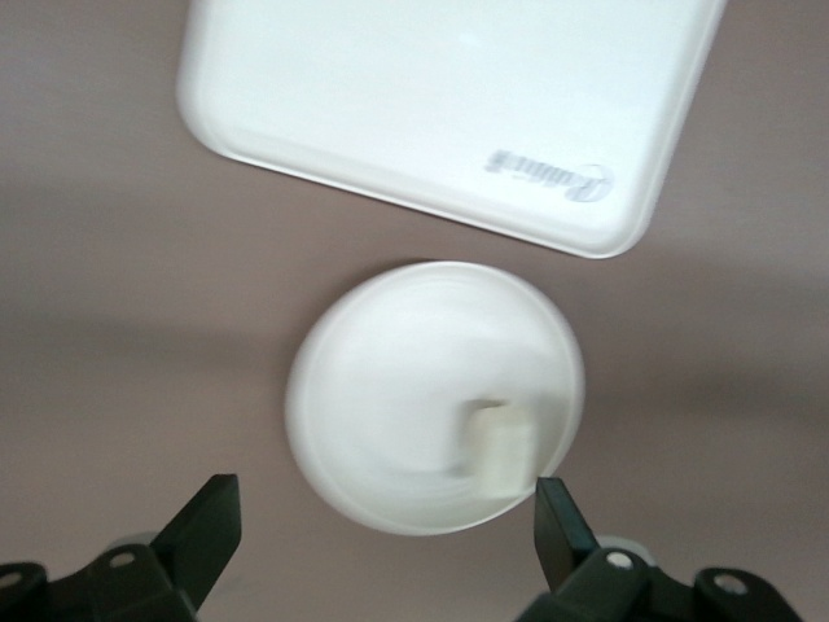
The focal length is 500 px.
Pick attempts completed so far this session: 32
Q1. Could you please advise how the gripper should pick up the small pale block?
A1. Close the fingers gently on two opposite sides of the block, then lift it straight up.

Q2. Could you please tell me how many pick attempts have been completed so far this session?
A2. 32 pick attempts

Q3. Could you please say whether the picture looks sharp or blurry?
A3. The picture looks rather blurry, and the lettering on the white rectangular object is smeared.

Q4. How far forward is the spot at (505,447), measured from the fingertips along where the gripper points? Roughly is fine. Tell me briefly.
A4. Roughly 186 millimetres.

Q5. does the gripper need to shift left to line up with the spot at (505,447)
Return a boolean.
A5. false

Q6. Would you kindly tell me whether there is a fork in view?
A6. No, there is no fork in view.

Q7. remaining end effector advance to the plate at (389,389)? Roughly is fine. Tell me briefly.
A7. Approximately 191 millimetres.

